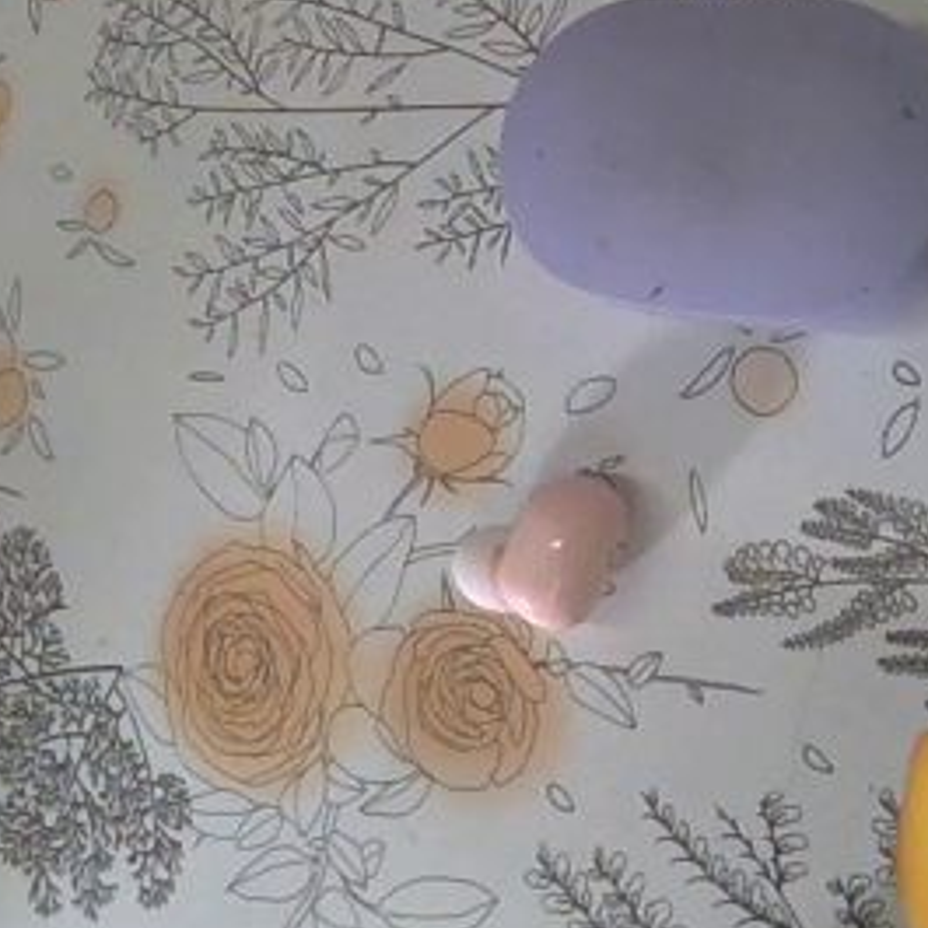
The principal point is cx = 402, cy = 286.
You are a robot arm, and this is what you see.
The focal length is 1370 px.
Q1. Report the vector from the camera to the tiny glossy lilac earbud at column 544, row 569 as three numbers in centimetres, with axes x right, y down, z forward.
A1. [1.9, 3.8, 18.4]

